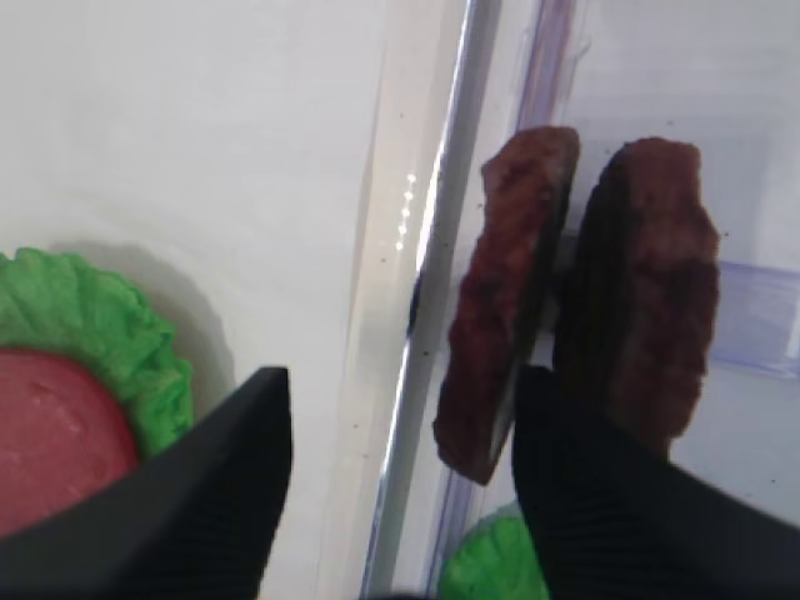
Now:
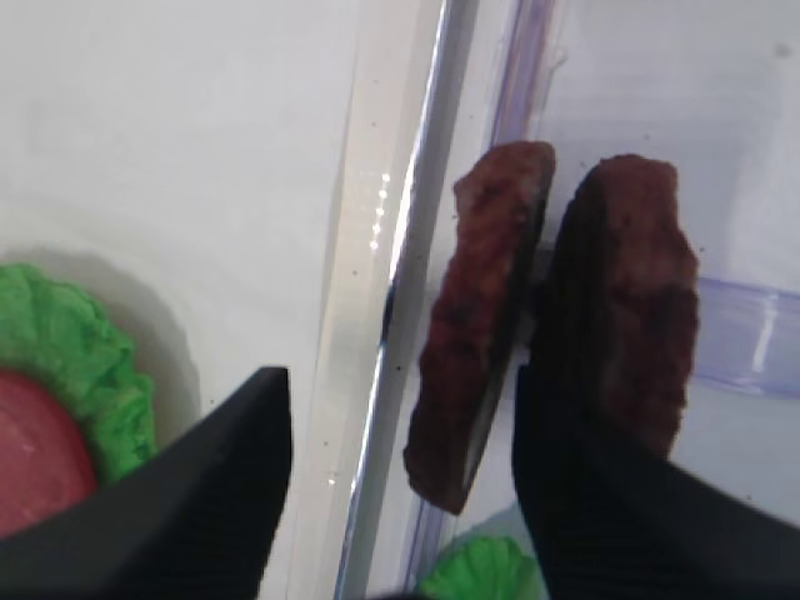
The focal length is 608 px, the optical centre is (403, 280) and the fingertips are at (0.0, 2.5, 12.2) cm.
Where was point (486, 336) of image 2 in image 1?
[513, 309]
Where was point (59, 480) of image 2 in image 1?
[103, 459]
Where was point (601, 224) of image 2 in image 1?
[625, 204]
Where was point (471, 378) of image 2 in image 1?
[498, 351]
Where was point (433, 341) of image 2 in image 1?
[461, 316]
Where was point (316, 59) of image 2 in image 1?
[345, 53]
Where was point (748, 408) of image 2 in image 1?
[775, 389]
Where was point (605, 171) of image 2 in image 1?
[629, 154]
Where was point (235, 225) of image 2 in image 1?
[267, 216]
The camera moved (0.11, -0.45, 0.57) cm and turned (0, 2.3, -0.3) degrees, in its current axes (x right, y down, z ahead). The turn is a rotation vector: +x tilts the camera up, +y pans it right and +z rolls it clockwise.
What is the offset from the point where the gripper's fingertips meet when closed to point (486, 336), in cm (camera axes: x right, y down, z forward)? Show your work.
In image 1: (513, 309)
Lens distortion: small
With the camera's turn undone = (513, 309) rotated by (0, -2.3, 0.3) degrees = (488, 309)
Disparity in y = 309 - 336 = -27 px
Pixels from centre = 309 - 280 = 29 px
Depth = (focal length × move down - pixels from centre × move ahead) / disparity = (608 × (-0.45) - 29 × 0.57) / (-27) = (-273.6 - 16.53) / (-27) = -290.13 / (-27) = 10.7 cm
Right of the camera = (x - centre x) × depth / focal length = (486 - 403) × 10.7 / 608 = 1.5 cm
Down from the camera = (y - centre y) × depth / focal length = (336 - 280) × 10.7 / 608 = 1.0 cm
From the fingertips = (right, down, depth) - fingertips = (1.5, 1.0, 10.7) - (0.0, 2.5, 12.2) = (1.5, -1.5, -1.5) cm
If I closed now, would that point be between the fingertips? no
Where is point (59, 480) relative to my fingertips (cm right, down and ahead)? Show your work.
In image 1: (103, 459)
Lens distortion: small
With the camera's turn undone = (103, 459) rotated by (0, -2.3, 0.3) degrees = (71, 461)
Disparity in y = 461 - 480 = -19 px
Pixels from centre = 461 - 280 = 181 px
Depth = (focal length × move down - pixels from centre × move ahead) / disparity = (608 × (-0.45) - 181 × 0.57) / (-19) = (-273.6 - 103.17) / (-19) = -376.77 / (-19) = 19.8 cm
Right of the camera ≈ -11.1 cm
Down from the camera ≈ 6.4 cm
From the fingertips = (right, down, depth) - fingertips = (-11.1, 6.4, 19.8) - (0.0, 2.5, 12.2) = (-11.1, 3.9, 7.6) cm
If I closed now, would that point be between the fingertips? no
